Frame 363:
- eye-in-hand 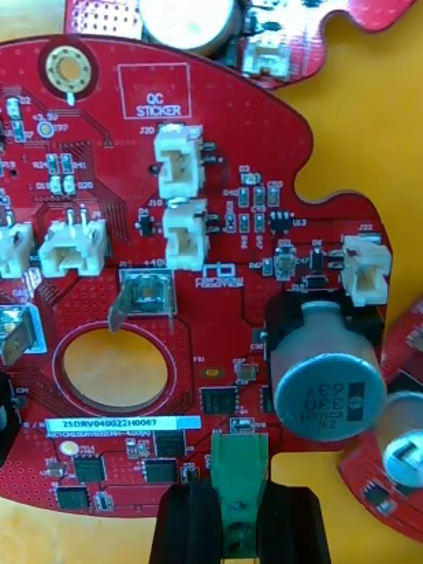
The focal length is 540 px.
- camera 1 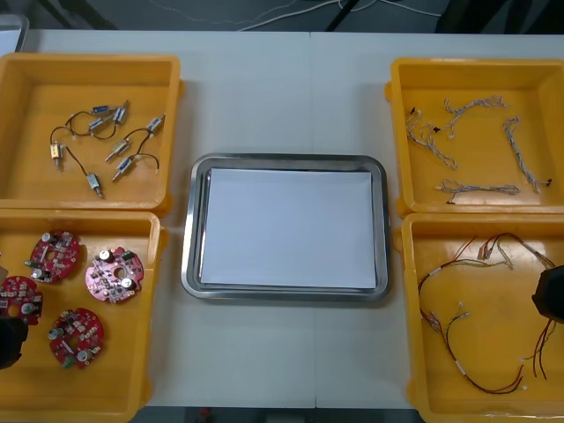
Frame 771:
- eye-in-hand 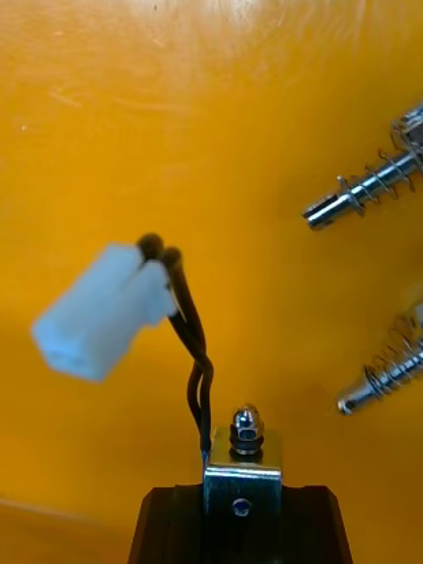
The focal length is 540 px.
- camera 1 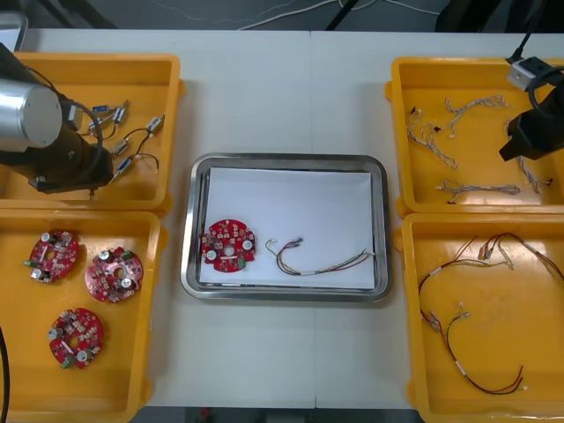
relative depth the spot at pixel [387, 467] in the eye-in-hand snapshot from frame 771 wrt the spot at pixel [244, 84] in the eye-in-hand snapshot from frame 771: 2.7 cm
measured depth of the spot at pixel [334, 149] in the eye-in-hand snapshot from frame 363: 11.6 cm
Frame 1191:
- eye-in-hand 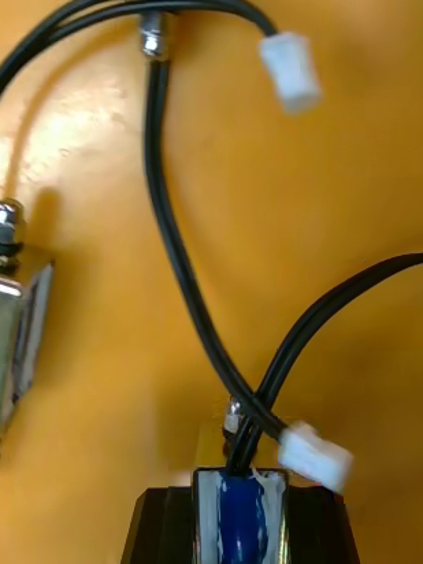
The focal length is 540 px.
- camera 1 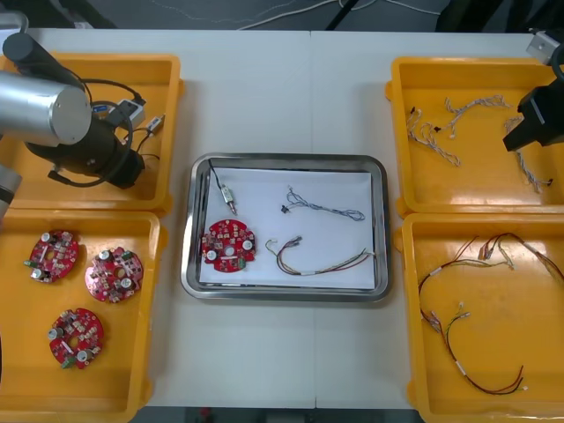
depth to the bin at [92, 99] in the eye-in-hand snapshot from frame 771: 10.7 cm
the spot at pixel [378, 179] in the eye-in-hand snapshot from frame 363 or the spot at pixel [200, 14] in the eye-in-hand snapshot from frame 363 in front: the spot at pixel [200, 14] in the eye-in-hand snapshot from frame 363
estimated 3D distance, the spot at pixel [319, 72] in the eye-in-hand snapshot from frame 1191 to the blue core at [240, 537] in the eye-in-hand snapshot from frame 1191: 8.0 cm
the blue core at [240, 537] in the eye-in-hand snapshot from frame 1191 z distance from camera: 9.4 cm
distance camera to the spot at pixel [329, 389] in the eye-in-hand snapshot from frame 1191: 10.6 cm
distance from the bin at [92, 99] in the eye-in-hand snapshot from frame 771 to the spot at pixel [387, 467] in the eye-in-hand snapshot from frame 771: 10.8 cm
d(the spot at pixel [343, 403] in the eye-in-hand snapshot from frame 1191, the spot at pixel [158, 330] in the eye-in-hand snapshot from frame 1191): 3.9 cm
